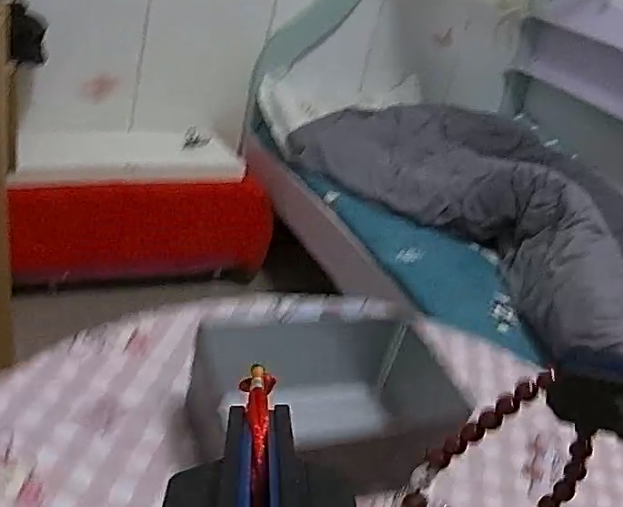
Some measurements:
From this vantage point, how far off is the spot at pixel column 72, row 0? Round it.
5 feet
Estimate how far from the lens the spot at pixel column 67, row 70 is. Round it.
5 feet
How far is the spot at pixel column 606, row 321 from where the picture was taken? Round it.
3 feet
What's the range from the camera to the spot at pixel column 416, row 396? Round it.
1 foot
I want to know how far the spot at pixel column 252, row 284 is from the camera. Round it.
6 feet
